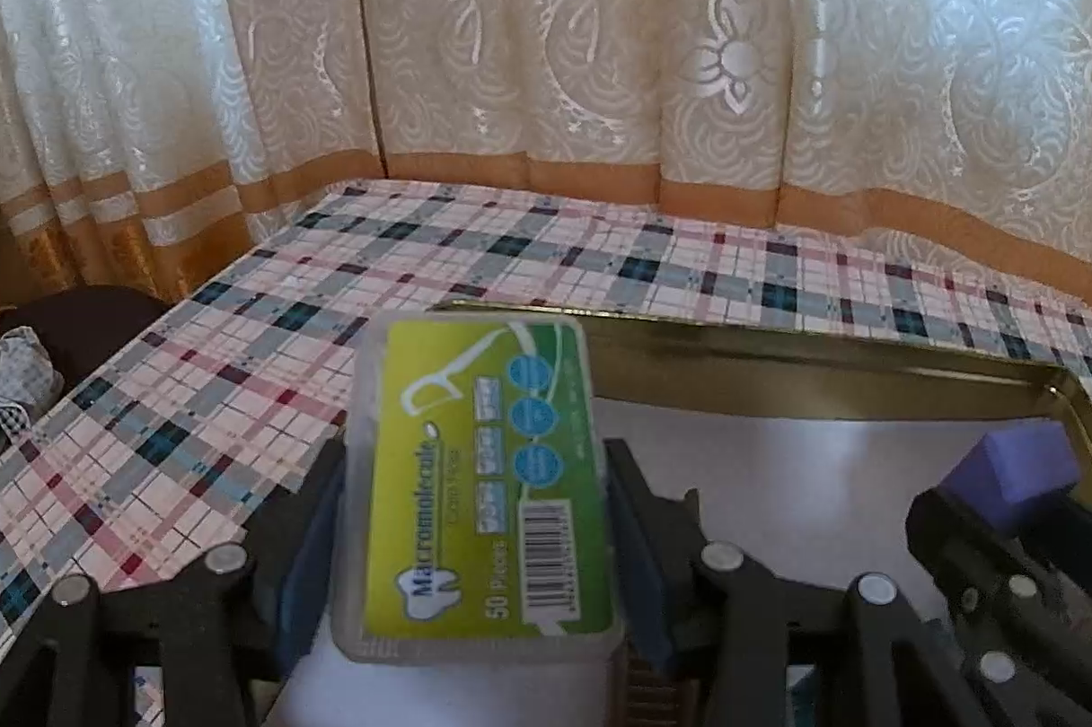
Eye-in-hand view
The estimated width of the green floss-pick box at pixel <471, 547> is 2 in.
